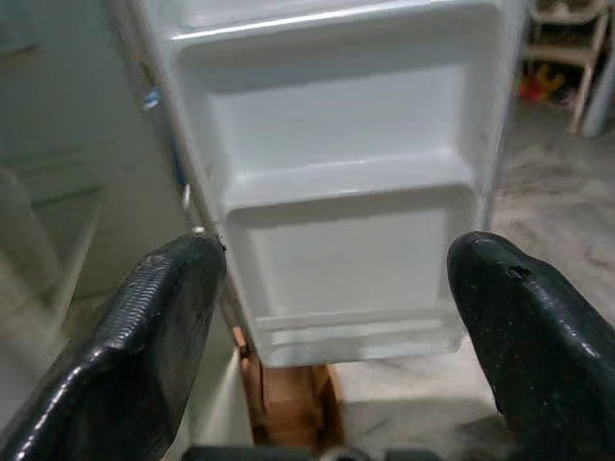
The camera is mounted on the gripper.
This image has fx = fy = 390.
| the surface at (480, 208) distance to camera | 48 centimeters |
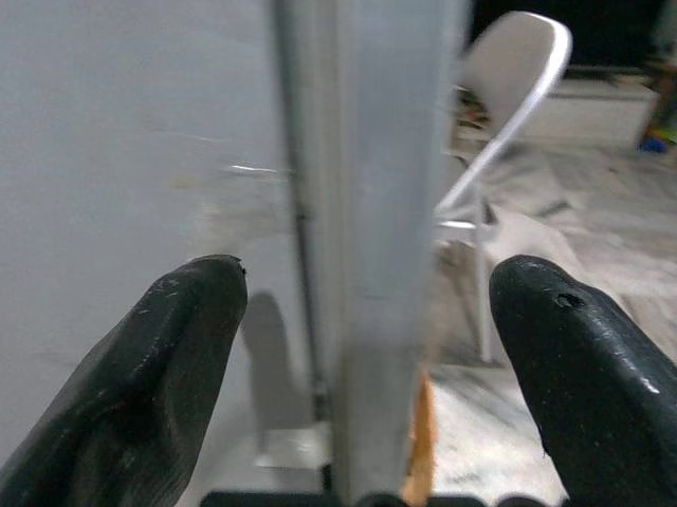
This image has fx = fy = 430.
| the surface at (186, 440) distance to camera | 7 centimeters |
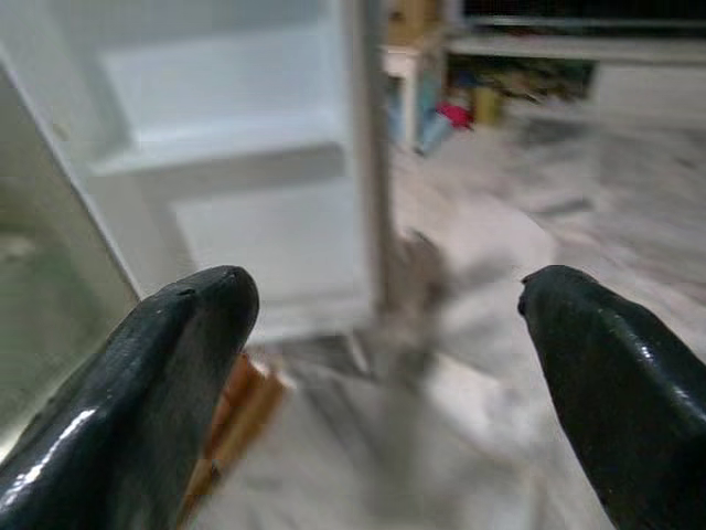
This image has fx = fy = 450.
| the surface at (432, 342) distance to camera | 106 centimeters |
